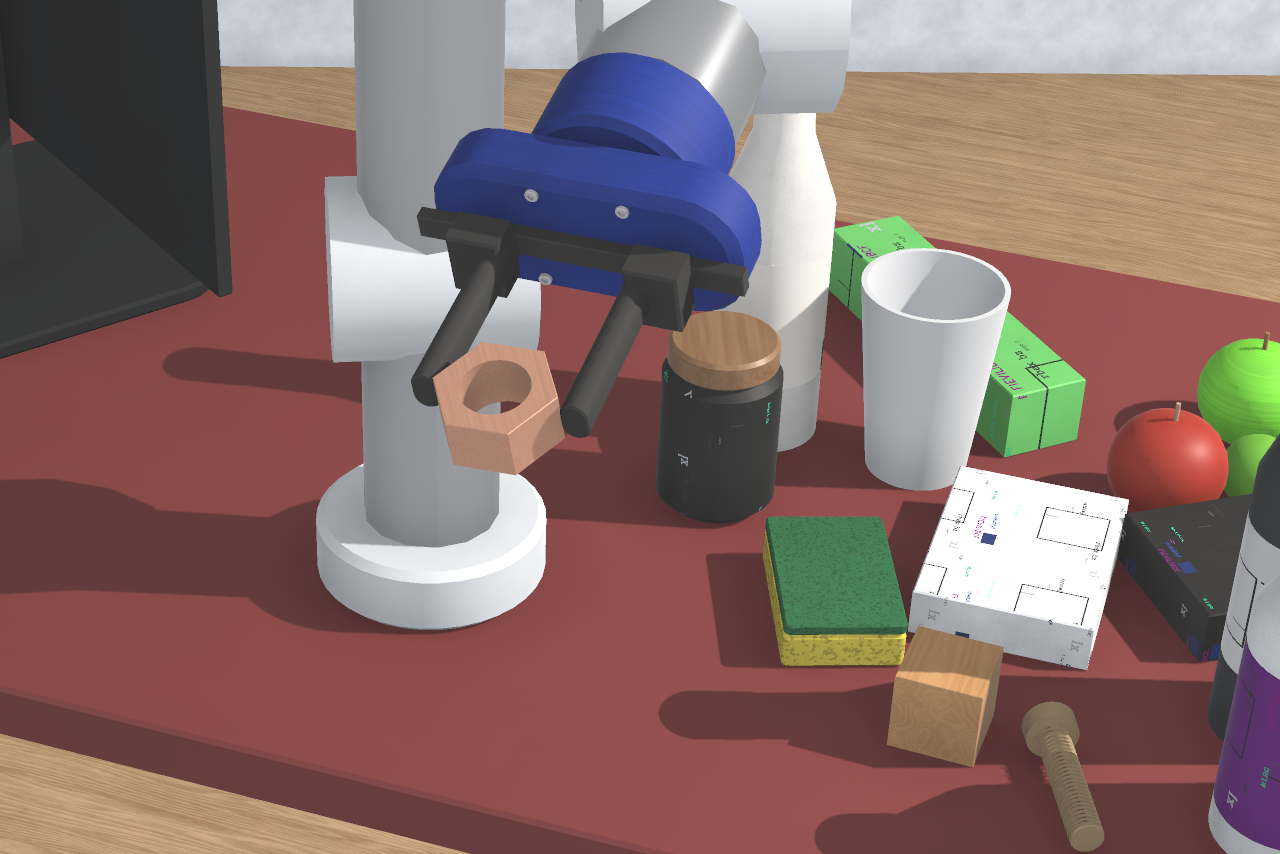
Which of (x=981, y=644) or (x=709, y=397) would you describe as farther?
(x=709, y=397)

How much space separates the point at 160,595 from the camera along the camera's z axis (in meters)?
1.255

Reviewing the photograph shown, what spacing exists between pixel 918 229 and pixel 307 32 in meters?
0.939

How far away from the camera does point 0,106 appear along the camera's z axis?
57.08 inches

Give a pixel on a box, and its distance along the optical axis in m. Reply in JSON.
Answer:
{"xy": [1020, 566], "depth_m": 1.261}

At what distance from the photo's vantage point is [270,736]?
3.839 feet

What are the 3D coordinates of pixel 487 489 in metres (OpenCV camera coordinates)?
(-0.073, 0.030, 1.239)

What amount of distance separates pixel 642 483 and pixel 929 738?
250mm

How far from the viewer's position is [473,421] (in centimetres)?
84.5

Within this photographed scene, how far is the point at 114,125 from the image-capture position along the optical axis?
4.406ft

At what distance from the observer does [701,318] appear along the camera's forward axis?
4.293ft

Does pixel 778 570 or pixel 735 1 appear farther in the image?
pixel 778 570

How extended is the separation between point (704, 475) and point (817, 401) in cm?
11.6

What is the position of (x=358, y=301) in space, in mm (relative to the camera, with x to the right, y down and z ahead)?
(-126, -56, 1148)

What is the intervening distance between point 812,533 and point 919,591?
0.067 meters

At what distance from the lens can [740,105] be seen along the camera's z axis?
94.7 centimetres

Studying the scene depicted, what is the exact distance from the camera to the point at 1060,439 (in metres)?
1.399

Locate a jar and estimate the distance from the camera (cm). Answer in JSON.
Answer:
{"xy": [719, 417], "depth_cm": 128.3}

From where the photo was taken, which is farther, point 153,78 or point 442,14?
point 153,78
